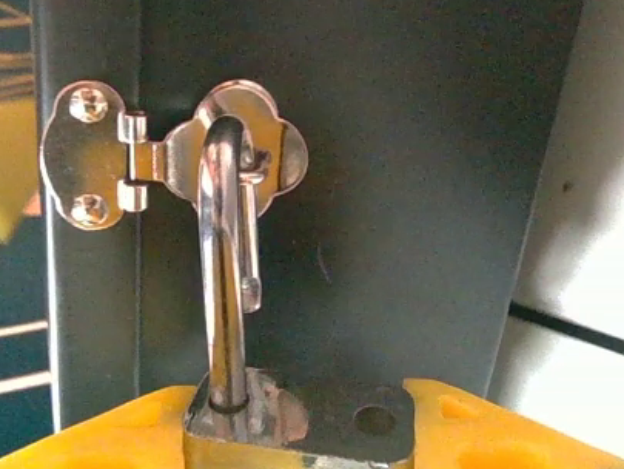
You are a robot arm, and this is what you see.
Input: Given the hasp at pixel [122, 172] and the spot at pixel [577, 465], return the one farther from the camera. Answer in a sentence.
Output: The hasp at pixel [122, 172] is more distant.
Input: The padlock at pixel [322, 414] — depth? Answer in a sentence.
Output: It's 0.078 m away.
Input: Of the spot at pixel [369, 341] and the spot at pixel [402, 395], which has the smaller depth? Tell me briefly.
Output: the spot at pixel [402, 395]
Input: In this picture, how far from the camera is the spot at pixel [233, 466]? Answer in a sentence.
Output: Its depth is about 0.076 m.
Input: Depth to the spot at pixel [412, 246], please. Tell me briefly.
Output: Depth: 0.112 m.
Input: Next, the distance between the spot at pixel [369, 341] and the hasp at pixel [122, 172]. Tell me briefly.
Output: About 0.056 m apart.
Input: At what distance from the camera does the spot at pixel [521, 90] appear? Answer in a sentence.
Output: I'd say 0.107 m.
